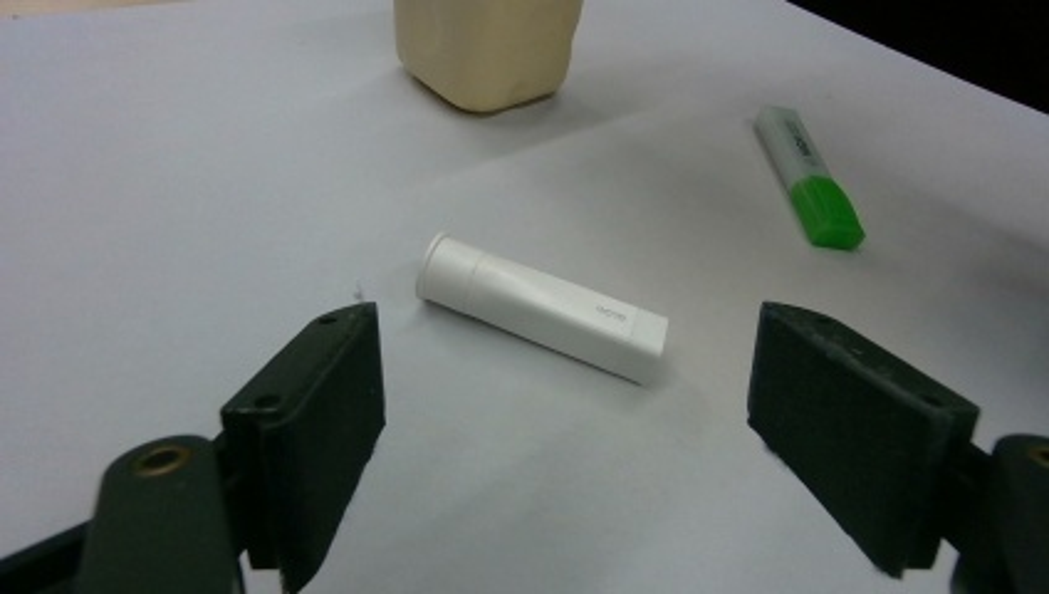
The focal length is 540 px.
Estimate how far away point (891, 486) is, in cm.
7.0
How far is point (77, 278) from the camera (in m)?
0.191
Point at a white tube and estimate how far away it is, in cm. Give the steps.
Position in the image: (540, 308)
Endpoints: (424, 265), (662, 354)
Size in pixels = sqrt((662 - 424)^2 + (354 - 265)^2) = 254 px
Physical size ≈ 8.8 cm
Depth = focal length * physical size / size in pixels = 540 * 8.8 / 254 = 18.7 cm
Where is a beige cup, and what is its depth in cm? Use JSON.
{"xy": [488, 50], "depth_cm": 26.8}
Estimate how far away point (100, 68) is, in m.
0.284
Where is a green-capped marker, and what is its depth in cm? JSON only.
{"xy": [807, 174], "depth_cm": 28.4}
